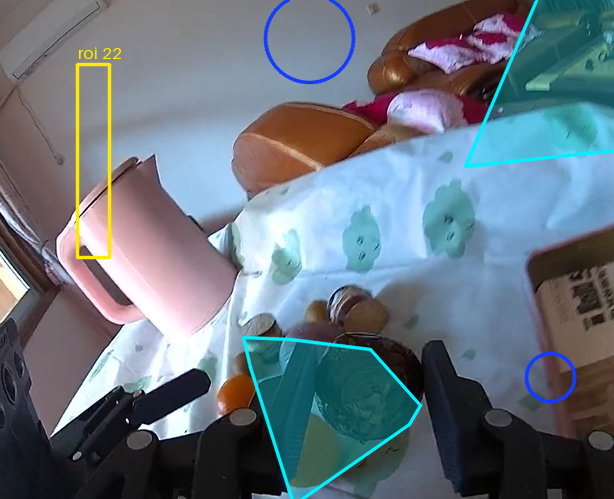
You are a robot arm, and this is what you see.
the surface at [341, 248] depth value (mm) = 343
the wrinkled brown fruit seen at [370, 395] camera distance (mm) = 101
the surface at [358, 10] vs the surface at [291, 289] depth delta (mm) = 1919
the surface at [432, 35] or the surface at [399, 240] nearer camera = surface at [399, 240]
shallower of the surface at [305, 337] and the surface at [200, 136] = surface at [305, 337]
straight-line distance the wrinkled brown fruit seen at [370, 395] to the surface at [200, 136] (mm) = 2360
